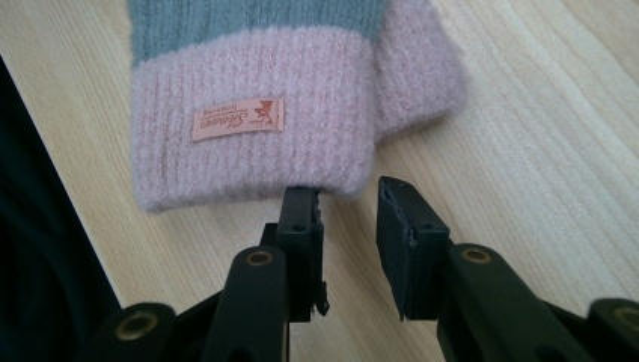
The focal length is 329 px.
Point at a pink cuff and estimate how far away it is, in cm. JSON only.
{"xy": [249, 151], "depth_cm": 10.6}
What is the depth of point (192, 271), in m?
0.134
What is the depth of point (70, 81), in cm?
14.8
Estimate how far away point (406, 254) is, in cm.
7.4
